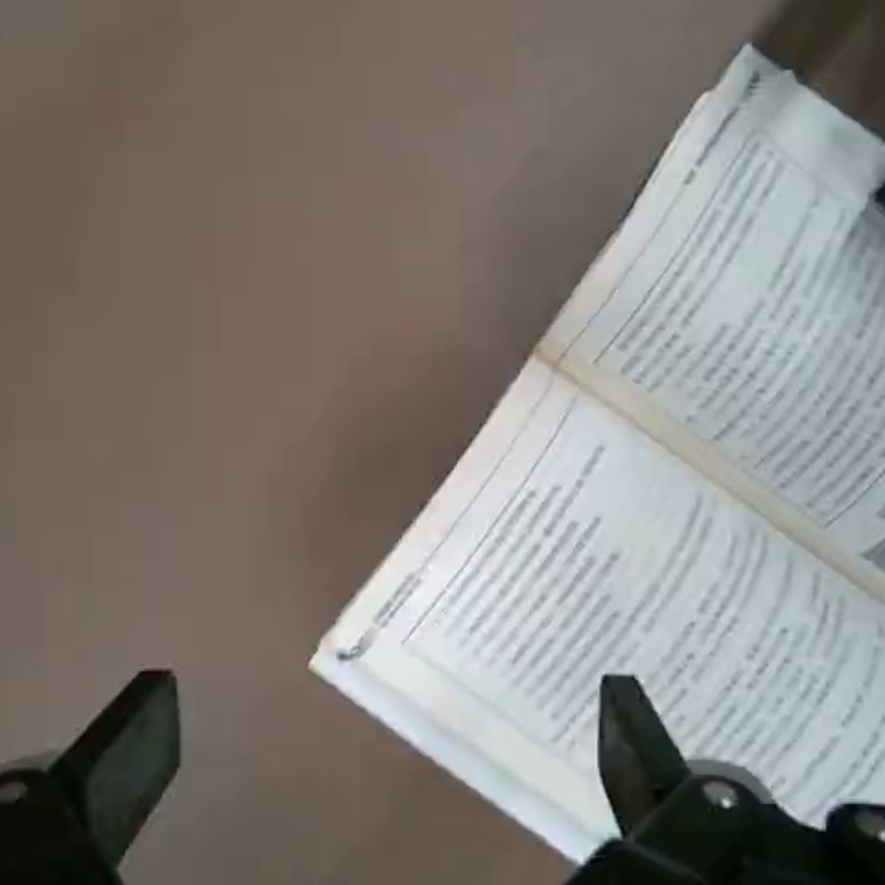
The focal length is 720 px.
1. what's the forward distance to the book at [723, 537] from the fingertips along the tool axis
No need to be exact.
5in
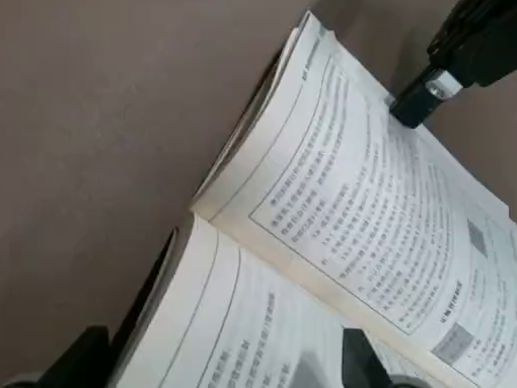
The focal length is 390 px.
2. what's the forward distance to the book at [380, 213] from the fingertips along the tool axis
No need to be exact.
2in
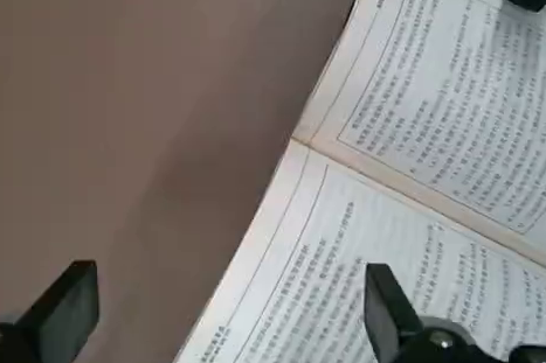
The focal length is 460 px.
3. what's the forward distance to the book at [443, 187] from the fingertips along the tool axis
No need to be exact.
4in
